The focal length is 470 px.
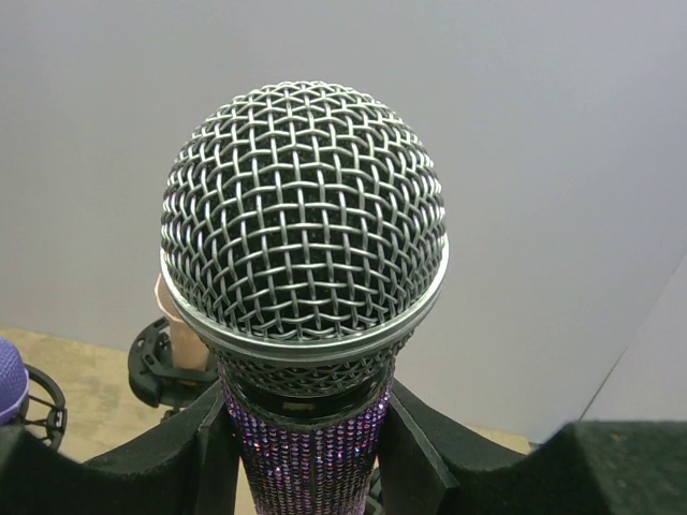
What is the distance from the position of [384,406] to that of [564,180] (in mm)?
584

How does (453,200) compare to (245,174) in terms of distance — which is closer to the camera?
(245,174)

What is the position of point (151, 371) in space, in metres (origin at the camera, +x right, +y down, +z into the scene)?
(-0.169, 0.101, 0.398)

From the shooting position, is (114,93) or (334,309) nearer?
(334,309)

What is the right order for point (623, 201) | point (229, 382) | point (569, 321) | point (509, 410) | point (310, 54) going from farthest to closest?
point (509, 410) → point (569, 321) → point (623, 201) → point (310, 54) → point (229, 382)

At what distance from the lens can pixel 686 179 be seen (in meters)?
0.597

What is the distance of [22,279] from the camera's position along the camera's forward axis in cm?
70.8

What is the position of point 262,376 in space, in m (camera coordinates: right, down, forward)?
(-0.013, 0.019, 0.075)

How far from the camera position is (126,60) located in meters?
0.562

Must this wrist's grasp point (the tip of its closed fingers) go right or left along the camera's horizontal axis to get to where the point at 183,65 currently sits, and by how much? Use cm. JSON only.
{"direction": "left", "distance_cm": 18.7}

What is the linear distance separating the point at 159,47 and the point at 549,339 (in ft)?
2.215

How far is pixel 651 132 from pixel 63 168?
758mm

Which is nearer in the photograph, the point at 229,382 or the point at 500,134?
the point at 229,382

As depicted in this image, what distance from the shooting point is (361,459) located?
0.105m

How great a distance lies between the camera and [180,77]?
57.0 cm

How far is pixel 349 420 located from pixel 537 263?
63.0 centimetres

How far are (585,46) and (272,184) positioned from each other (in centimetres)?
58.9

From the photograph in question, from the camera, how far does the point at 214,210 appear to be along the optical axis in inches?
2.68

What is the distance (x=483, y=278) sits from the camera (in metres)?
0.675

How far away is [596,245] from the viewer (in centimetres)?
64.4

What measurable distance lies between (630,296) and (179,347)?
0.617m

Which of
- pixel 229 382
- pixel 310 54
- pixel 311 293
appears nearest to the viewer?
pixel 311 293

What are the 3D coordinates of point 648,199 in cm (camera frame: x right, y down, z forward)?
(38.6, -7.4, 61.0)

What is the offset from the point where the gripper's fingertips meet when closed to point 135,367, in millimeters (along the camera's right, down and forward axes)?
(-174, 60, 257)

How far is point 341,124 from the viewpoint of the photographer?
72 mm

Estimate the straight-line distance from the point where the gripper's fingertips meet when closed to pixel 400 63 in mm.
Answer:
492

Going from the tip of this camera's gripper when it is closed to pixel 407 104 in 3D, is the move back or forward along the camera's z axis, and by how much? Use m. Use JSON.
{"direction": "forward", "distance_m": 0.427}
